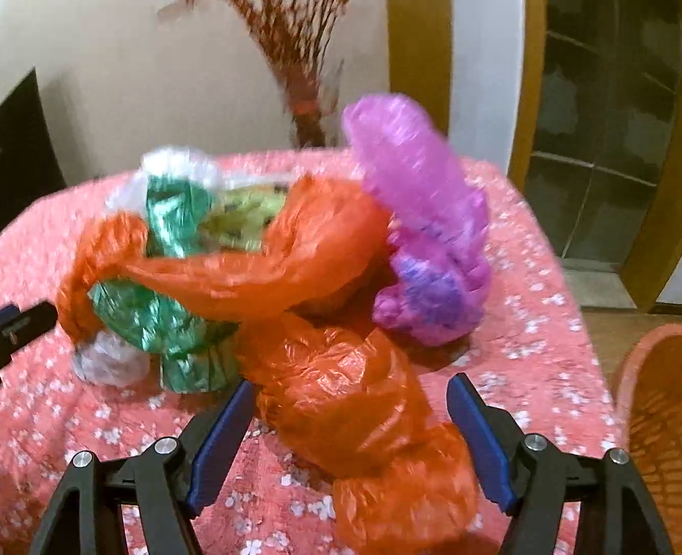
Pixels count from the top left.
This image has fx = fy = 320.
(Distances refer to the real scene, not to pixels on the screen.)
The direct distance between the spot at pixel (106, 224) and the spot at pixel (306, 465) works out to 17.7 centimetres.
Looking at the spot at pixel (278, 325) and the spot at pixel (273, 96), what sits nearer the lens is the spot at pixel (278, 325).
Depth comparison of the spot at pixel (297, 373) and the spot at pixel (103, 254): the farther is the spot at pixel (103, 254).
Weighing the spot at pixel (106, 224) against the spot at pixel (306, 465) for camera distance, the nearer is the spot at pixel (306, 465).
Going straight from the spot at pixel (291, 124) to the spot at pixel (273, 96) covers 37.6 centimetres.
The distance between the lens and the spot at pixel (291, 124) is 52.3 centimetres.
The spot at pixel (103, 254) and the spot at pixel (297, 373) sit about 12.9 centimetres from each other.
